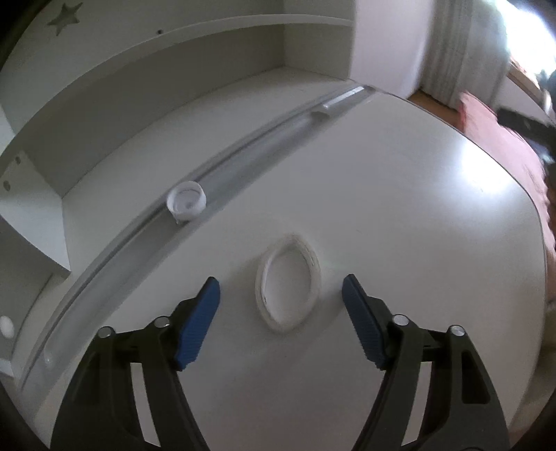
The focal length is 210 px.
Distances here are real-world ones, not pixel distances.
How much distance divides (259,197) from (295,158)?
0.054 metres

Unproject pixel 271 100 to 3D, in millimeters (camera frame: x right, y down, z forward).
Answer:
(-6, -167, 250)

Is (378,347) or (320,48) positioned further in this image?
(320,48)

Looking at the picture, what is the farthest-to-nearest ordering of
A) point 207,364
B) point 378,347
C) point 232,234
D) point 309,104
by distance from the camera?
1. point 309,104
2. point 232,234
3. point 207,364
4. point 378,347

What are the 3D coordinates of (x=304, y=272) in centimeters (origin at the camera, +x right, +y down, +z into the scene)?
(1.7, 2.8, 12.3)

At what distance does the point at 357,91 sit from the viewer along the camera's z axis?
0.271 m

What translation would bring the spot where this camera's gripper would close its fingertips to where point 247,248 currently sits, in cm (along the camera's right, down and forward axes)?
(-1.8, -2.0, 0.5)

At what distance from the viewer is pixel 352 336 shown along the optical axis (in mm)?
104

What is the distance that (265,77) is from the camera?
1.008 ft

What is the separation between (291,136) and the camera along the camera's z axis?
0.201 m

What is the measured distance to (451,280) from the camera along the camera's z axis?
0.113 m

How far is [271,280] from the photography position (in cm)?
12.1

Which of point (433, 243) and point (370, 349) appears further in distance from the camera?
point (433, 243)

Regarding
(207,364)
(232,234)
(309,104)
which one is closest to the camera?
(207,364)

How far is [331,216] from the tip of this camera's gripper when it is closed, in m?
0.059

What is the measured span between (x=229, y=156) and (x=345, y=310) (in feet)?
0.527

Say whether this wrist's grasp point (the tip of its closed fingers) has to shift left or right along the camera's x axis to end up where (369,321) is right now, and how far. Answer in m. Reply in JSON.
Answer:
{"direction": "right", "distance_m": 0.037}

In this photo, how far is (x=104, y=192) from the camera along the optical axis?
176 millimetres

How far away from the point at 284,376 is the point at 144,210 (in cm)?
16.4

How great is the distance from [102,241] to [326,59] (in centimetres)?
41.4

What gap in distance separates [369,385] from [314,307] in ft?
0.197

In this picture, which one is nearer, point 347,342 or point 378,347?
point 378,347

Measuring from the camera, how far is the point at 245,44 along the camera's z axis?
0.889 ft

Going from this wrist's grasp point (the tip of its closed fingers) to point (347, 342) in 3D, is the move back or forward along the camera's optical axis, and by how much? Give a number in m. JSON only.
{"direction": "back", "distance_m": 0.029}

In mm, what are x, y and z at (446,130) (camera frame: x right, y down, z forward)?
(261, -145, 224)

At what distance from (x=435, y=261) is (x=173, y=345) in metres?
0.166

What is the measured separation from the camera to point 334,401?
84mm
